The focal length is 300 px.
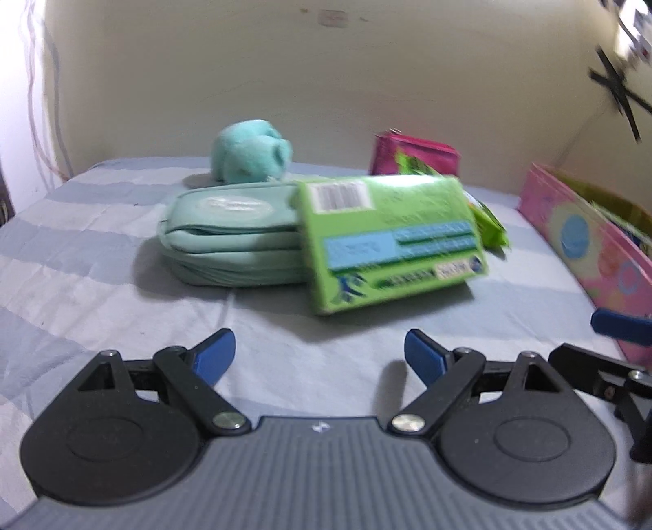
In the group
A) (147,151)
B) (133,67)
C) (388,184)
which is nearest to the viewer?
(388,184)

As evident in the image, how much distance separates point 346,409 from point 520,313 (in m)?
0.152

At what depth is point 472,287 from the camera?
0.212 metres

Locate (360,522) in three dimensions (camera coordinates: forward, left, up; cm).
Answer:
(3.5, -0.7, -4.2)

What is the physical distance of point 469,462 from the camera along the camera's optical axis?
4.4 cm

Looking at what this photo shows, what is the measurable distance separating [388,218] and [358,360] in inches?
3.42

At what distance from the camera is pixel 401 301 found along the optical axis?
198 mm

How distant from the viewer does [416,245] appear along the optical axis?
0.184m

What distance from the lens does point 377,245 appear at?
0.177m

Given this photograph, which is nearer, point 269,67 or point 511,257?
point 511,257

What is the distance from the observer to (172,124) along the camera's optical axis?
404 mm

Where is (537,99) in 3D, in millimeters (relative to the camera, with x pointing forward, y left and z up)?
(322, -330, 246)

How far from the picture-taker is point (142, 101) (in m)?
0.381

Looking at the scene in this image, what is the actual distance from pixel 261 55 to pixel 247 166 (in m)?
0.197

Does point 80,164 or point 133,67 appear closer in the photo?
point 133,67

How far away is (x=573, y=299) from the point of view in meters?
0.203

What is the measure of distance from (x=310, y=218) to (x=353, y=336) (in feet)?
0.237

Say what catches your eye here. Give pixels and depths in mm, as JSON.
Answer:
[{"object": "fuzzy teal plush toy", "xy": [253, 151], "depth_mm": 284}, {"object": "soft mint-green pouch", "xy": [232, 241], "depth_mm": 188}, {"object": "blue-and-white striped sheet", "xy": [82, 261], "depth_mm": 208}]
